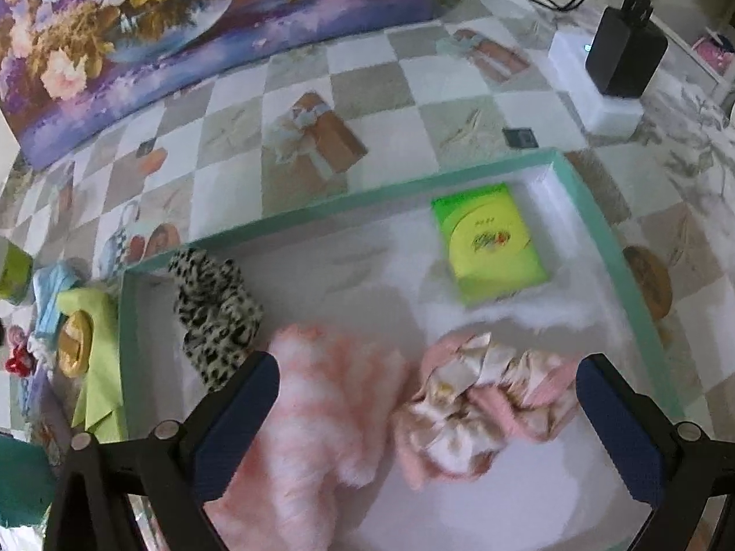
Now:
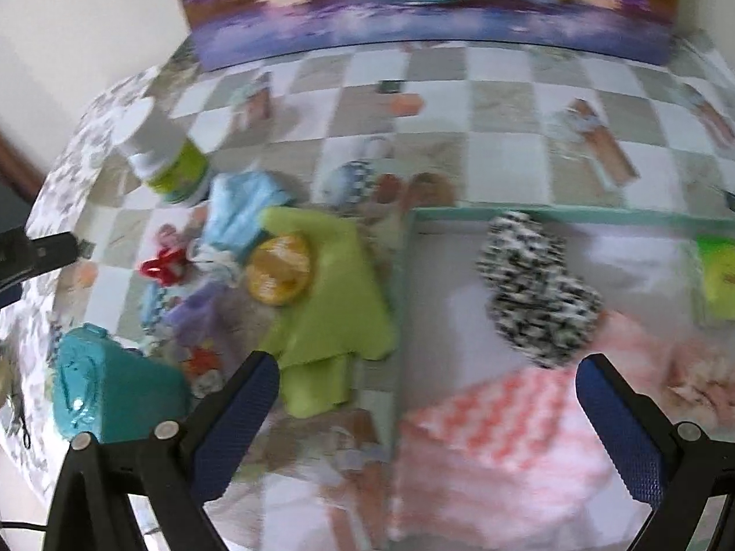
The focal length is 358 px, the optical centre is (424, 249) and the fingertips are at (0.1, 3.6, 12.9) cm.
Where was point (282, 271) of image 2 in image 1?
[72, 346]
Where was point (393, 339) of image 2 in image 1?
[121, 390]
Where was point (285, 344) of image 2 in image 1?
[85, 408]
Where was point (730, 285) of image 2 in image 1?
[491, 248]
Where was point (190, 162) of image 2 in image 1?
[15, 268]
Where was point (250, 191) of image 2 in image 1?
[53, 282]
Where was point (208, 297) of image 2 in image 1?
[40, 380]
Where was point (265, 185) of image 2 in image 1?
[60, 273]
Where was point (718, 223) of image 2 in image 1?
[467, 173]
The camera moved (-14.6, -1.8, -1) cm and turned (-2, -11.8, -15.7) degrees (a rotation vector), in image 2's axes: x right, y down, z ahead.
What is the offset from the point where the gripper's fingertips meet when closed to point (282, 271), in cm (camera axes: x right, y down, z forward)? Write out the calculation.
Same point in image 1: (72, 346)
Lens distortion: too large to triangulate
Depth by eye ≈ 22.7 cm
Right of the camera ≈ -9.5 cm
Down from the camera ≈ 1.5 cm
From the fingertips = (right, down, depth) - fingertips = (-9.5, 1.5, 22.7) - (0.1, 3.6, 12.9) = (-9.6, -2.1, 9.8) cm
Would the fingertips close on that exact spot? no
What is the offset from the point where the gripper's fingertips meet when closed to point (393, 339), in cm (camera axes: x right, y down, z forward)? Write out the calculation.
Same point in image 1: (121, 390)
Lens distortion: too large to triangulate
Depth by eye ≈ 21.0 cm
Right of the camera = (x - centre x) · depth / focal length = (393 - 424) · 21.0 / 358 = -1.8 cm
Down from the camera = (y - centre y) · depth / focal length = (339 - 249) · 21.0 / 358 = 5.3 cm
From the fingertips = (right, down, depth) - fingertips = (-1.8, 5.3, 21.0) - (0.1, 3.6, 12.9) = (-1.9, 1.7, 8.1) cm
Would the fingertips close on that exact spot? no
